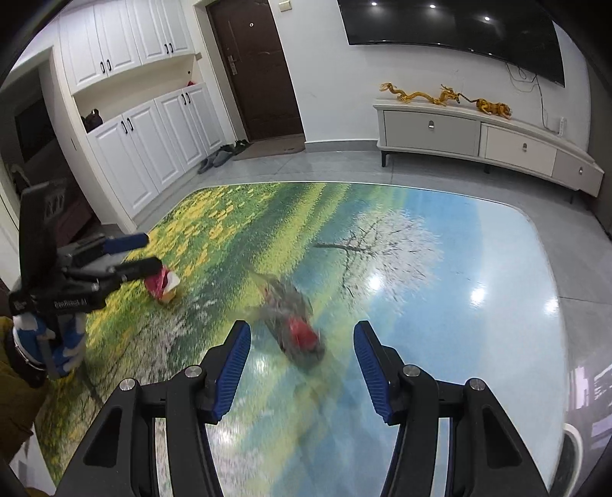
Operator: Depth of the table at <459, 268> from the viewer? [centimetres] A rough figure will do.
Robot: 17 centimetres from the camera.
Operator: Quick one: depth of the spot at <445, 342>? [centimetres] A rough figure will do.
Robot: Its depth is about 14 centimetres.
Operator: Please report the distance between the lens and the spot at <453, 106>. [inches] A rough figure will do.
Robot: Somewhere near 37 inches.
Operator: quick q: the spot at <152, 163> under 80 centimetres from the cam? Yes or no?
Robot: No.
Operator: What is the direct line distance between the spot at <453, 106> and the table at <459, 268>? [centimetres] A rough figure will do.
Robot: Somewhere around 144 centimetres.
